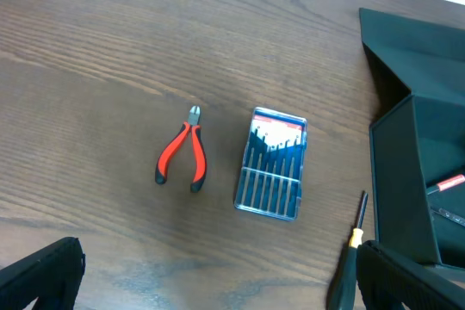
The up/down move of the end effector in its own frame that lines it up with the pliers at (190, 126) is 46 millimeters down.
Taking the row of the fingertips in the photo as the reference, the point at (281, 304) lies below it.
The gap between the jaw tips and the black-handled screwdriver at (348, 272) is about 257 millimeters.
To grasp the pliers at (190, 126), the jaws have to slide left.
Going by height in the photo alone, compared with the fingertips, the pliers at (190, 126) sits higher.
